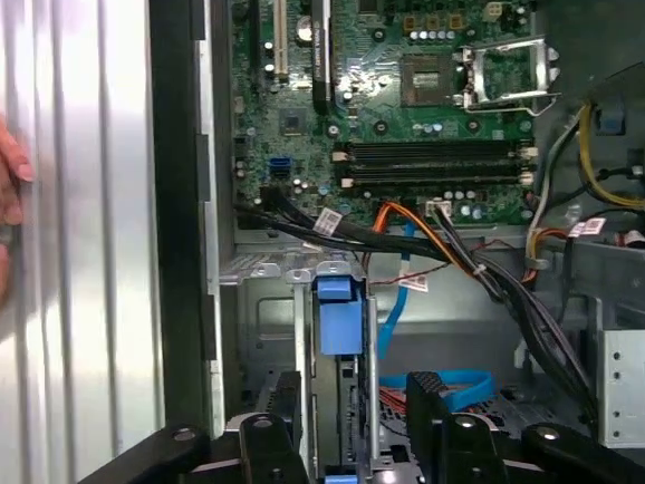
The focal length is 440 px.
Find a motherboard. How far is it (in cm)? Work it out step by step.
Position in the image: (354, 118)
Opposite edges: (233, 86), (526, 86)
Span in pixels = 526 - 233 = 293 px
Actual span ≈ 23.6 cm
Distance = focal length · actual span / span in pixels = 440 · 23.6 / 293 = 35.4 cm
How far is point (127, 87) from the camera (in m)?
0.377
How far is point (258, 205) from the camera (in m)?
0.350
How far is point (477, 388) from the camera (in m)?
0.210
